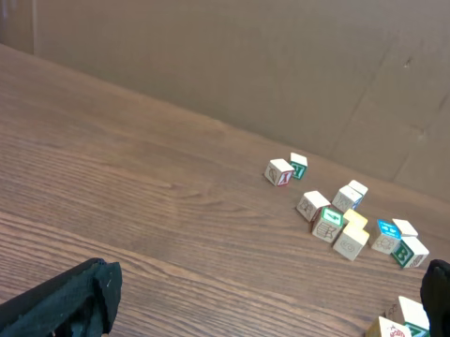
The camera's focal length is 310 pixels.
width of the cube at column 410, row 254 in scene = 4.0 centimetres
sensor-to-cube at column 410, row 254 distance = 40.2 centimetres
